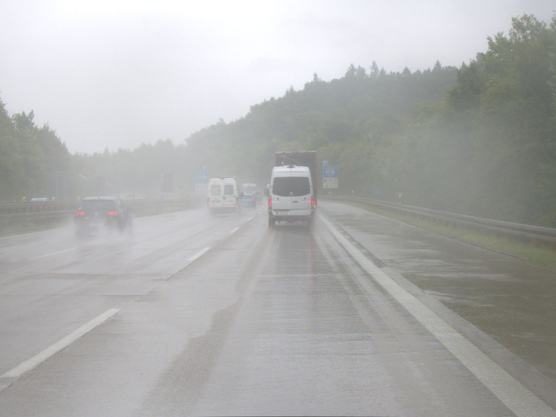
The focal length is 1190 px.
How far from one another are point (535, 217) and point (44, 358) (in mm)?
37753

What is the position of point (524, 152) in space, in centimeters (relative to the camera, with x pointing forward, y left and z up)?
(5193, -1076, 245)

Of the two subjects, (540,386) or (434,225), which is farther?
(434,225)

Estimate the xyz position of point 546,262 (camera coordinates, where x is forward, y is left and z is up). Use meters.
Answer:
(25.88, -5.85, -1.17)

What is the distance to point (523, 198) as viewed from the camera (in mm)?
50154

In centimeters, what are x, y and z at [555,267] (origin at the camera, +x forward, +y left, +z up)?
(2524, -590, -123)

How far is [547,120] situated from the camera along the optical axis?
159 feet

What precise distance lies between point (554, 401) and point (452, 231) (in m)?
34.0

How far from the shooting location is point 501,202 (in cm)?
5841

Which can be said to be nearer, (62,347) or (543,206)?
(62,347)

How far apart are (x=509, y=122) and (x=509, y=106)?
194 inches

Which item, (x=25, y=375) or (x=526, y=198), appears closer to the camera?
(x=25, y=375)

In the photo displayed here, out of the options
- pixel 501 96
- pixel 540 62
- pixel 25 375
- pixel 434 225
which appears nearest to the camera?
pixel 25 375

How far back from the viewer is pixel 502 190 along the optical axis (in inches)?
2128

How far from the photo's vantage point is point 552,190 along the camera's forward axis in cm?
4436

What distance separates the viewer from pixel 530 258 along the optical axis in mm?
27503

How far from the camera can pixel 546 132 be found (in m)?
47.6

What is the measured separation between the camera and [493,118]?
193 ft

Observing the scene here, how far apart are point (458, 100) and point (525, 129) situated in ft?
82.4

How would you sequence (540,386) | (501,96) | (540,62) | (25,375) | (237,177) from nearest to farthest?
(540,386), (25,375), (540,62), (501,96), (237,177)

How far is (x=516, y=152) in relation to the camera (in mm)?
53843

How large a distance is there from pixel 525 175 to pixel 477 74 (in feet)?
62.8

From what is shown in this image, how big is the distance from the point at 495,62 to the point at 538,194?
23.3 m
